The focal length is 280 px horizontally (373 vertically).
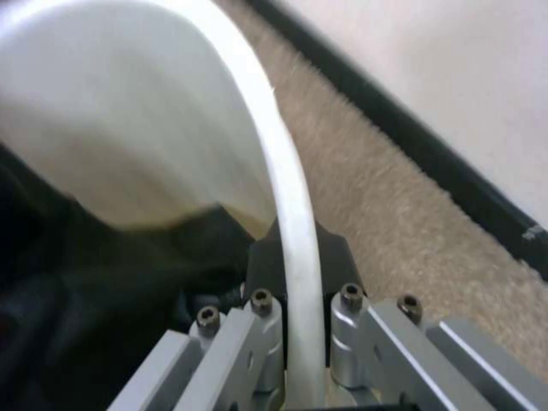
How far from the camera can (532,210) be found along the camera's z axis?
0.339 m

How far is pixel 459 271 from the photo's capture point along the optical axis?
0.365m

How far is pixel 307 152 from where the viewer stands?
1.451 ft

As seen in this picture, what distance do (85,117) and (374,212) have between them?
0.359 meters

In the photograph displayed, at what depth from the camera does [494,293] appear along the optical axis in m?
0.353

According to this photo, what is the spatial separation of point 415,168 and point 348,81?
14.2 cm

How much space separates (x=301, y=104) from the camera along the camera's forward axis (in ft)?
1.509

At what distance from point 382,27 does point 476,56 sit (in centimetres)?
10.5

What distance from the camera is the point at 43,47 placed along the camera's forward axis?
15.8 centimetres

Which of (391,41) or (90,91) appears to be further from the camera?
(391,41)

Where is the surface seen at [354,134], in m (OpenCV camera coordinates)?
(0.124, -0.086, 0.439)

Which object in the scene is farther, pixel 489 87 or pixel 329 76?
pixel 329 76

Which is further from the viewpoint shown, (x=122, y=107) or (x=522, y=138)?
(x=522, y=138)

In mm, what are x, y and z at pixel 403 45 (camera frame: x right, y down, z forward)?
(153, -145, 331)

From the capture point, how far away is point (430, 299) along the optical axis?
36.1 centimetres

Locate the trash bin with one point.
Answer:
[294, 229]

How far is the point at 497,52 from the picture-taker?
0.876 ft

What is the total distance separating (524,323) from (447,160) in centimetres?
17.6
